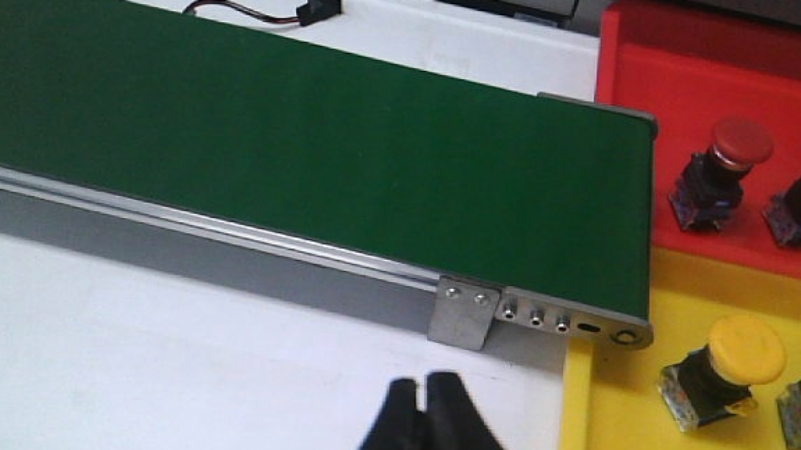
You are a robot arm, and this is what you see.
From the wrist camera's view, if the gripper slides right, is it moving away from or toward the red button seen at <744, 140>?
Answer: toward
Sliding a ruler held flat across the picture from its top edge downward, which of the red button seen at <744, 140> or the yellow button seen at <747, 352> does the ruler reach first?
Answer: the red button
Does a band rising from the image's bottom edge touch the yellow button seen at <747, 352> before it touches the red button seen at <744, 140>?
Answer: yes
